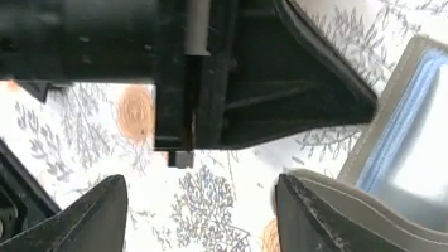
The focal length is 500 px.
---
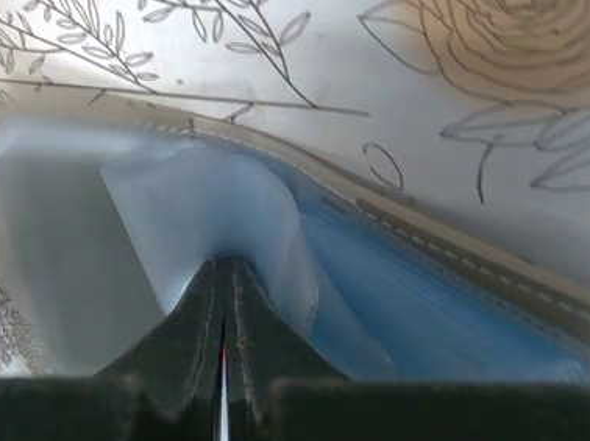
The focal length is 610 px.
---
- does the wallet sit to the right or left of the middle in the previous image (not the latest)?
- right
